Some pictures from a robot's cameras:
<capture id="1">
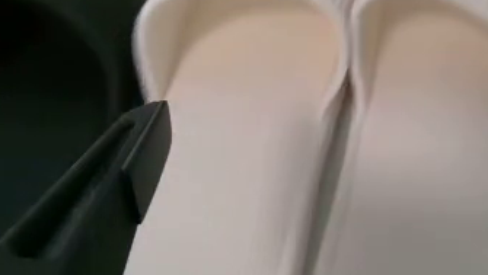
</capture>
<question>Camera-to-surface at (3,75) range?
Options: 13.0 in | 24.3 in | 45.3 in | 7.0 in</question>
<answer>13.0 in</answer>
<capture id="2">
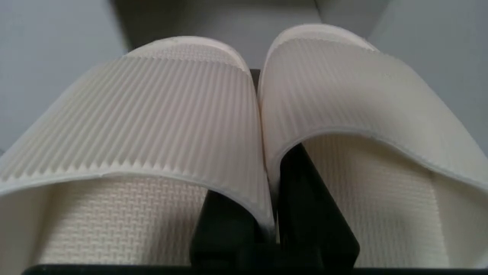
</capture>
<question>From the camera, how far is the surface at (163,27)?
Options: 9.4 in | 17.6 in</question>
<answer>17.6 in</answer>
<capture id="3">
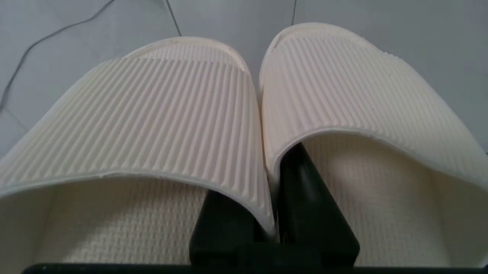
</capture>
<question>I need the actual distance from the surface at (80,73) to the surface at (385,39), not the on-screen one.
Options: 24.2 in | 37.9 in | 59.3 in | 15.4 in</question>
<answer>37.9 in</answer>
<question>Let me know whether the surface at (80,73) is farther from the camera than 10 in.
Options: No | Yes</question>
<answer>Yes</answer>
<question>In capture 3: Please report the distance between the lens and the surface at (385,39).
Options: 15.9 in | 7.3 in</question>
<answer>15.9 in</answer>
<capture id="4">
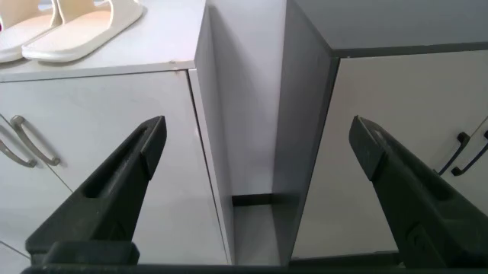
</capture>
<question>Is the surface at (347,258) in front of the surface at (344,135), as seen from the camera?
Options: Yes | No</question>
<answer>No</answer>
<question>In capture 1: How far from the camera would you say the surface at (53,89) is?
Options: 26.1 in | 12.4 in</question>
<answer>12.4 in</answer>
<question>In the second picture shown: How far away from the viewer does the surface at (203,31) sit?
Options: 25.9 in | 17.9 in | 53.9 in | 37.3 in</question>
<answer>17.9 in</answer>
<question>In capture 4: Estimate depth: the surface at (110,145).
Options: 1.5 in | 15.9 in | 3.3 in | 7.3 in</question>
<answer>15.9 in</answer>
